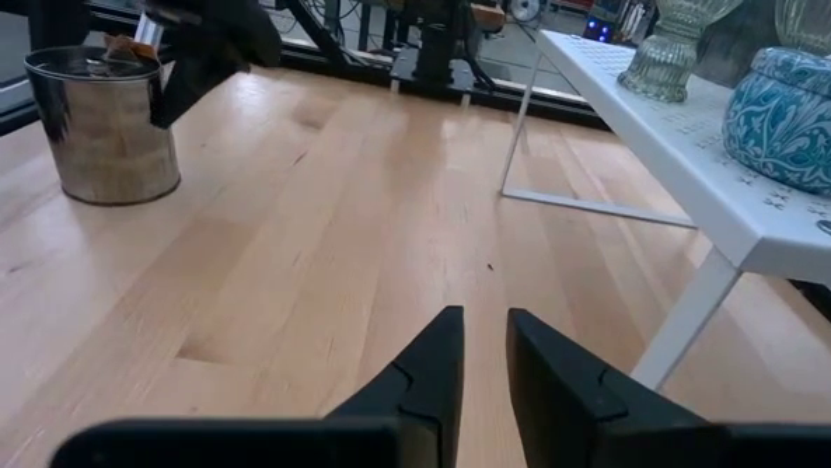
Input: Relative move from jaws to the white perforated rack at [789, 233], in centimetres? Count right and up and forward as positive.
Output: (8.7, 1.6, 2.6)
